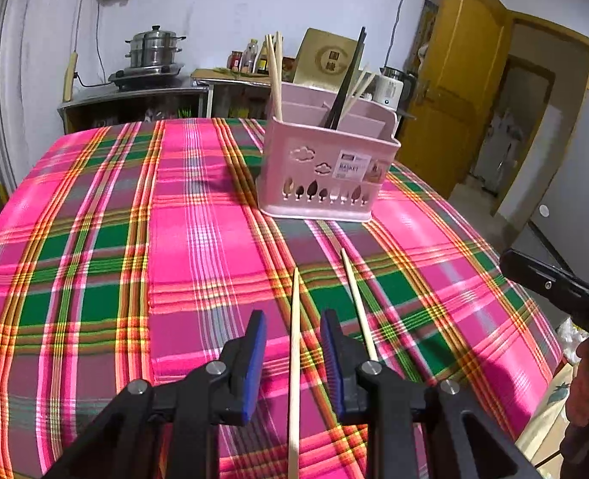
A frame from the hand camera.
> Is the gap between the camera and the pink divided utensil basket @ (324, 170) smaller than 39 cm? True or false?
True.
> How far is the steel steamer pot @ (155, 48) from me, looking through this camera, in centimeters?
84.2 cm.
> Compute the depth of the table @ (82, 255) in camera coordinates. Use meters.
0.193 m.
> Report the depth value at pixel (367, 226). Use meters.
0.321 m.
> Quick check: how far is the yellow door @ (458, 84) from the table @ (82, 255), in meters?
1.954 m.
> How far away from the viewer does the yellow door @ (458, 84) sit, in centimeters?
124.9 cm.
